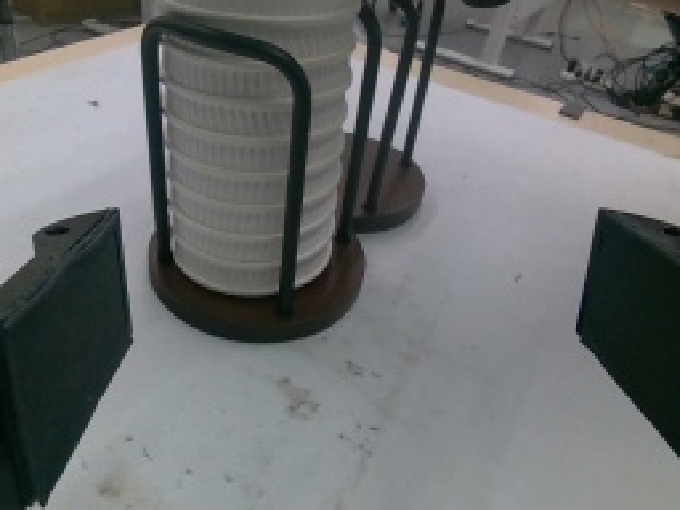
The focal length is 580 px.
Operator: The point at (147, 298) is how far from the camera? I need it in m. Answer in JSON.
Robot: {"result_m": 0.263}
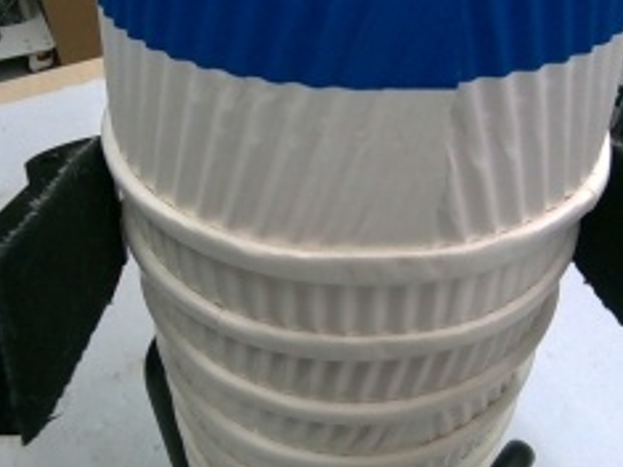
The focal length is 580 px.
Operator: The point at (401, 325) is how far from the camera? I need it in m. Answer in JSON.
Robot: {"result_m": 0.068}
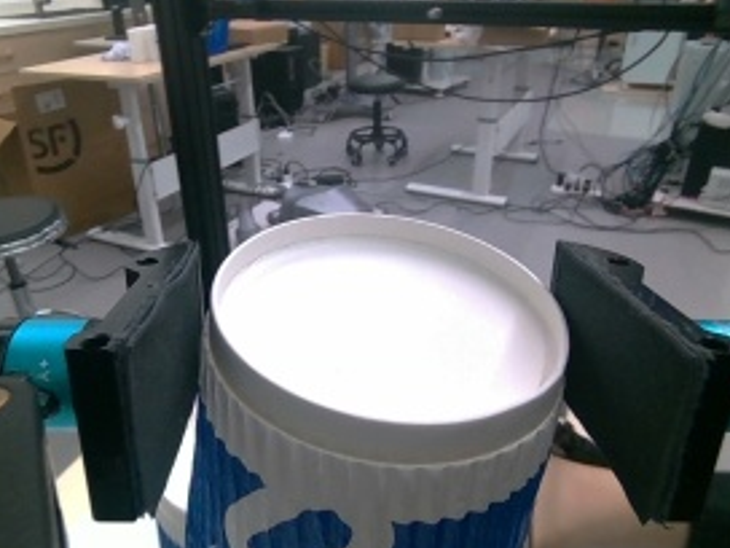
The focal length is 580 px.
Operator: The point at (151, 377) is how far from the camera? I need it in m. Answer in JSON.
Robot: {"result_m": 0.076}
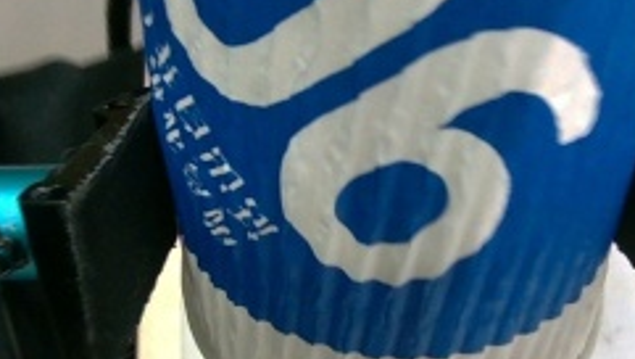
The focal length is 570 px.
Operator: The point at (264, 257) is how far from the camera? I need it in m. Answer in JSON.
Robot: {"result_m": 0.073}
